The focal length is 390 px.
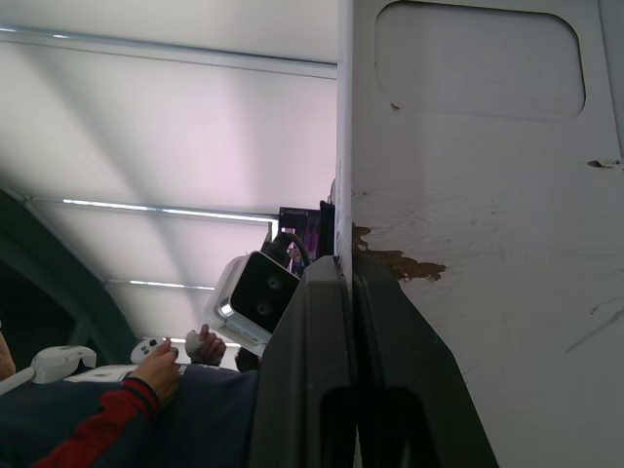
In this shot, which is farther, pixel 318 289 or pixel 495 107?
pixel 495 107

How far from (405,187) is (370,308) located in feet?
0.190

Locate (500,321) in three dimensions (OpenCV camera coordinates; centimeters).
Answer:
(5.6, 2.6, 11.1)

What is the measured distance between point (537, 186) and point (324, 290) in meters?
0.090

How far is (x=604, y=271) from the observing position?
4.62 inches

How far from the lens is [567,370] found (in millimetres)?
109

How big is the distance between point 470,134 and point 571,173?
0.037m

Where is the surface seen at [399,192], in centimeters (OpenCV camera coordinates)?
(2.8, -1.2, 11.8)

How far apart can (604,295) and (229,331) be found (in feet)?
0.569

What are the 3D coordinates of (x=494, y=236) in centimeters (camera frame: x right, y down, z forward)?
(5.8, 0.1, 11.8)

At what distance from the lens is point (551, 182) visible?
126 millimetres

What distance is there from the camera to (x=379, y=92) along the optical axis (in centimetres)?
12.7

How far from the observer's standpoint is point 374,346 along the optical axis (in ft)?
0.212

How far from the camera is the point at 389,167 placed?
12.0 centimetres

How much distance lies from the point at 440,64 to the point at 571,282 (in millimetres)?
82

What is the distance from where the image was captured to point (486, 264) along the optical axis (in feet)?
0.376

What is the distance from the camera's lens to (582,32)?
0.469 feet

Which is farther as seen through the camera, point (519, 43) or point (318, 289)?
point (519, 43)

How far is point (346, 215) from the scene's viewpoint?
9.2cm

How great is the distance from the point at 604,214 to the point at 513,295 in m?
0.045
